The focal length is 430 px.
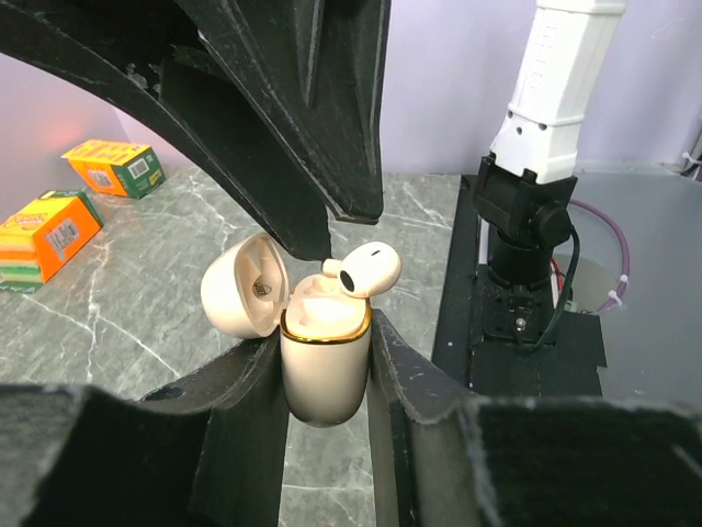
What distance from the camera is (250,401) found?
0.081 metres

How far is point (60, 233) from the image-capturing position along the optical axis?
0.616 meters

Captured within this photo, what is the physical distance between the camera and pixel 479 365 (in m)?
0.417

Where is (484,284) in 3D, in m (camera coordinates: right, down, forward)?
(0.155, 0.021, 0.494)

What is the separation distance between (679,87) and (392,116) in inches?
15.76

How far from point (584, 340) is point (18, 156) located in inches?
34.21

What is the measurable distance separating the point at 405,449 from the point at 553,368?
0.405m

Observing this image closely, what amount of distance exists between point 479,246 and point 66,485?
55.6 centimetres

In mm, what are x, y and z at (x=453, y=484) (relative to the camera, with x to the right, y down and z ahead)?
(10, 21, 40)

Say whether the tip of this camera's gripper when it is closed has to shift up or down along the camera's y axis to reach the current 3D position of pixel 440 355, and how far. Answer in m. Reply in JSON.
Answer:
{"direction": "down", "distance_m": 0.074}

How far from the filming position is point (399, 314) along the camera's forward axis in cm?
48.0

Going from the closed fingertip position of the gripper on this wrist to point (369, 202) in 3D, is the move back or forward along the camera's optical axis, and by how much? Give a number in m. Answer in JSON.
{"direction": "back", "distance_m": 0.031}

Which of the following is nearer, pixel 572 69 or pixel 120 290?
pixel 572 69

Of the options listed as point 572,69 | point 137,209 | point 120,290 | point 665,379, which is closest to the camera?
point 572,69

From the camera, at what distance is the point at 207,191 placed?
2.440ft

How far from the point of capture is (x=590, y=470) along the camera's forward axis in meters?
0.031

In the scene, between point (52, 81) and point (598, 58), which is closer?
point (598, 58)

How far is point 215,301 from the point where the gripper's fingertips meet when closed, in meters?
0.056

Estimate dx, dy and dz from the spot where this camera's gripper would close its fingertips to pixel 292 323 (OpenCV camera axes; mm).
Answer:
(-8, -4, -44)

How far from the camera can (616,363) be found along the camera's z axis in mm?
398

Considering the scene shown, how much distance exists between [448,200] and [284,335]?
0.572 meters

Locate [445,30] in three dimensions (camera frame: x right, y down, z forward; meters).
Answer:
(0.136, -0.334, 0.603)

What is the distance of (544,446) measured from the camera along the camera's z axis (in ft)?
0.104

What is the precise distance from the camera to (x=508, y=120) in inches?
14.91

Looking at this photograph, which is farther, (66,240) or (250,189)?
(66,240)

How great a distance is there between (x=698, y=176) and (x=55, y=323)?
0.888 meters

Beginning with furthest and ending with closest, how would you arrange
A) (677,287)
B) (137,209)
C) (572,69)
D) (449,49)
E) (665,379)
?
(137,209)
(449,49)
(677,287)
(665,379)
(572,69)
